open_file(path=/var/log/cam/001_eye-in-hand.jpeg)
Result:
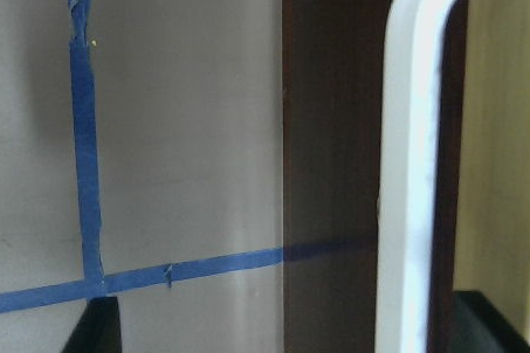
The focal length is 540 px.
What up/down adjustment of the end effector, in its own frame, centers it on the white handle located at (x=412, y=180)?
4.4 cm up

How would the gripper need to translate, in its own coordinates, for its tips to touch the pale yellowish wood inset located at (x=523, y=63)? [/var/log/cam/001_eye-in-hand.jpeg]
5.5 cm to the right, then 7.2 cm up, then 2.4 cm back

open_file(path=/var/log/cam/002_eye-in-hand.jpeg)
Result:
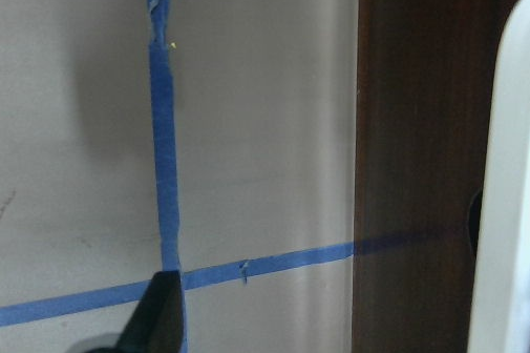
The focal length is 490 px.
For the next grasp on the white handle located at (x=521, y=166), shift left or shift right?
right

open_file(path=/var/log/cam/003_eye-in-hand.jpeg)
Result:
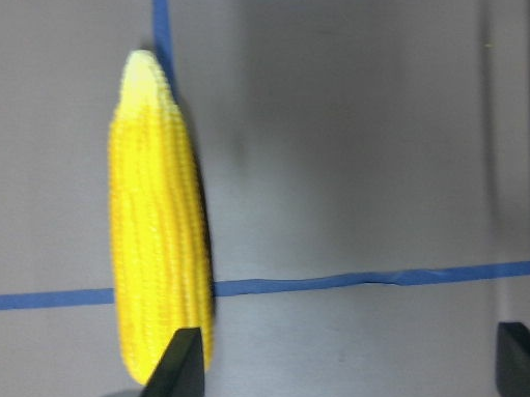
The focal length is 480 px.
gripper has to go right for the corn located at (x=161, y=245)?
no

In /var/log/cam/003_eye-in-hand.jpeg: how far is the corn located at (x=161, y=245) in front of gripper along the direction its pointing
10.0 cm

